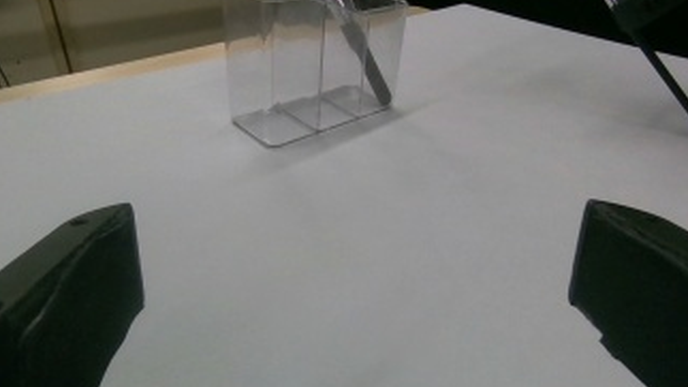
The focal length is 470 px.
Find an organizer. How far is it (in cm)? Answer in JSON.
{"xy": [310, 41], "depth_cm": 30.1}
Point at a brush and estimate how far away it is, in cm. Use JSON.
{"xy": [351, 28], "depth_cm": 31.7}
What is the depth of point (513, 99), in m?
0.41
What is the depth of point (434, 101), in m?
0.41
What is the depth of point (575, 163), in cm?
32.6
